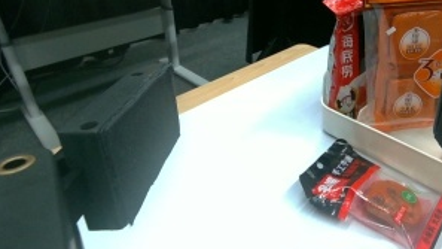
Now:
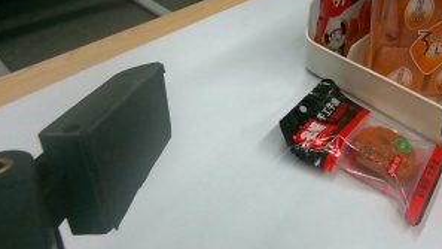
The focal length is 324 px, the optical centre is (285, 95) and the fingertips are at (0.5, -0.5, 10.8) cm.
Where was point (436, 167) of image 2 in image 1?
[441, 216]
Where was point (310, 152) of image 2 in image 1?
[326, 203]
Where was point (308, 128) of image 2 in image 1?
[324, 182]
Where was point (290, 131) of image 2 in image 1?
[309, 185]
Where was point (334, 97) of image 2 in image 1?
[347, 155]
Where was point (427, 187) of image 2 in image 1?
[432, 234]
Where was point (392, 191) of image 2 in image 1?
[399, 238]
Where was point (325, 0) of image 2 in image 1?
[335, 73]
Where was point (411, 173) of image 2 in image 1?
[417, 222]
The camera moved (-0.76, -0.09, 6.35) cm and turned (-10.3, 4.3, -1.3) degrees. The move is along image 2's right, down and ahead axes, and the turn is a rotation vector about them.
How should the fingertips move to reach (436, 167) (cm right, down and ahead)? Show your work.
In image 1: (441, 216)
Lens distortion: small
With the camera's turn undone = (441, 216) rotated by (10.3, -4.3, 1.3) degrees = (403, 153)
Disparity in x = 403 − 436 = -33 px
Pixels from centre = 403 − 285 = 118 px
Depth = (focal length × move right − pixels from centre × move ahead) ÷ disparity = (324 × (-0.76) − 118 × 6.35) ÷ (-33) = (-246.24 − 749.3) ÷ (-33) = -995.54 ÷ (-33) = 30.2 cm
Right of the camera = (x − centre x) × depth ÷ focal length = (436 − 285) × 30.2 ÷ 324 = 14.1 cm
Down from the camera = (y − centre y) × depth ÷ focal length = (167 − 95) × 30.2 ÷ 324 = 6.7 cm
From the fingertips = (right, down, depth) − fingertips = (14.1, 6.7, 30.2) − (0.5, -0.5, 10.8) = (13.6, 7.2, 19.4) cm
Between the fingers? no
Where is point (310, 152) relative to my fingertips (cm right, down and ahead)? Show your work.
In image 1: (326, 203)
Lens distortion: small
With the camera's turn undone = (326, 203) rotated by (10.3, -4.3, 1.3) degrees = (299, 141)
Disparity in x = 299 − 310 = -11 px
Pixels from centre = 299 − 285 = 14 px
Depth = (focal length × move right − pixels from centre × move ahead) ÷ disparity = (324 × (-0.76) − 14 × 6.35) ÷ (-11) = (-246.24 − 88.9) ÷ (-11) = -335.14 ÷ (-11) = 30.5 cm
Right of the camera = (x − centre x) × depth ÷ focal length = (310 − 285) × 30.5 ÷ 324 = 2.4 cm
Down from the camera = (y − centre y) × depth ÷ focal length = (152 − 95) × 30.5 ÷ 324 = 5.4 cm
From the fingertips = (right, down, depth) − fingertips = (2.4, 5.4, 30.5) − (0.5, -0.5, 10.8) = (1.9, 5.9, 19.7) cm
Between the fingers? no
